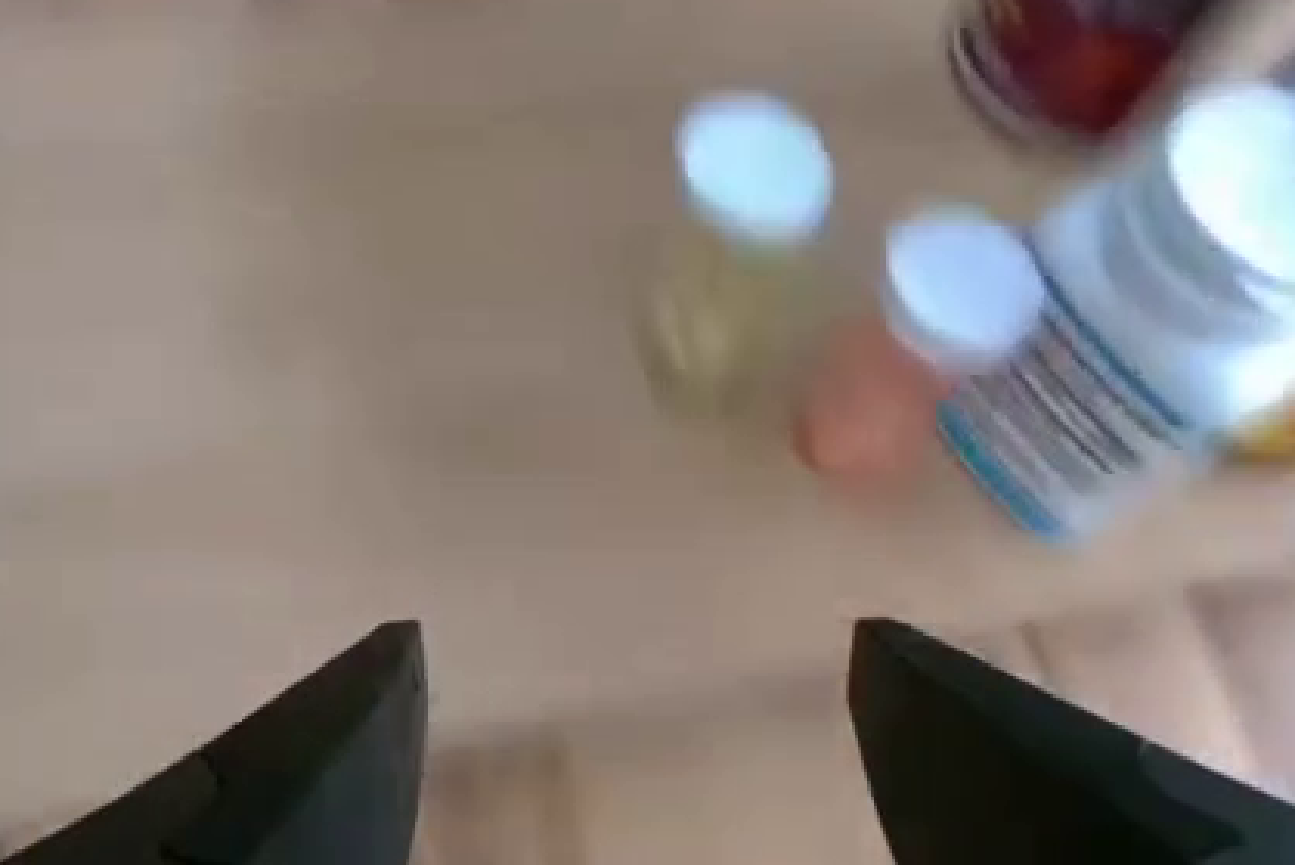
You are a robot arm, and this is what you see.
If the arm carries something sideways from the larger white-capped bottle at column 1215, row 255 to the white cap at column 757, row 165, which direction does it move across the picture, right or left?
left
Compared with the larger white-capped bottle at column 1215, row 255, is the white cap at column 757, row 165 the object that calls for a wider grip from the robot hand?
no
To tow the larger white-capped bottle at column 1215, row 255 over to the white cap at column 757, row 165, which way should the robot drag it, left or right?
left
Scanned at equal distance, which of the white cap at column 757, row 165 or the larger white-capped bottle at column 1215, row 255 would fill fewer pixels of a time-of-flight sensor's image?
the white cap
